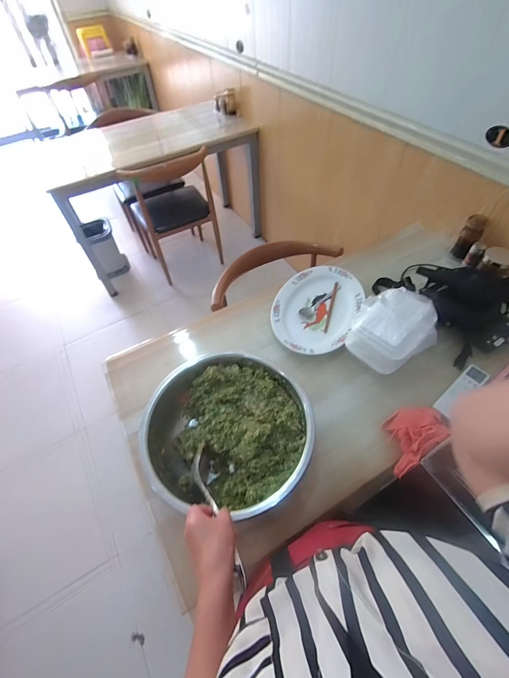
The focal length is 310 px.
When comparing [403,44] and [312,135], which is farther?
[312,135]

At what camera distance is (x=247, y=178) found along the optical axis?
2.258 metres

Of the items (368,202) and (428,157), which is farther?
(368,202)

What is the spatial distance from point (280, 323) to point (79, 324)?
5.251 feet

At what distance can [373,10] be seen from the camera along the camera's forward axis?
3.497ft

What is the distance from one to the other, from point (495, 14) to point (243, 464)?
4.230ft

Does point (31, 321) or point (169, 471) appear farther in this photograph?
point (31, 321)

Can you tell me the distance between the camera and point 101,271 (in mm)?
2114

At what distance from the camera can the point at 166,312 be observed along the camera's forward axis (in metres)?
2.089

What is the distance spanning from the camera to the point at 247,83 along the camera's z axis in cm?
180.9

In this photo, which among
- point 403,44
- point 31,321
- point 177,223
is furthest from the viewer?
point 177,223

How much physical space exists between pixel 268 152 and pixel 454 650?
2220 millimetres

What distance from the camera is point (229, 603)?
395 millimetres

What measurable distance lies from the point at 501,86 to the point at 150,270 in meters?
1.993

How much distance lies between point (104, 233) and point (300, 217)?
134.8 centimetres

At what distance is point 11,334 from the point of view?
2016 mm

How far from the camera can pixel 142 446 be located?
62.1 centimetres

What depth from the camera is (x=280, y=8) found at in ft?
4.454

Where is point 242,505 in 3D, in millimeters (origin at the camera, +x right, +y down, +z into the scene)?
(-23, 310, 575)

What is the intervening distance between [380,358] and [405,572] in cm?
53.8

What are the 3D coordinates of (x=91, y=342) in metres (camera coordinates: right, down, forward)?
(-1.006, 0.021, 1.910)

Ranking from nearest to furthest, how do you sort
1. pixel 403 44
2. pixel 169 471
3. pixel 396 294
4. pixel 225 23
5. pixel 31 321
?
pixel 169 471
pixel 396 294
pixel 403 44
pixel 225 23
pixel 31 321

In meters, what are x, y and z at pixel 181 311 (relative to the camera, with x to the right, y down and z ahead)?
(-0.493, -0.185, 2.082)
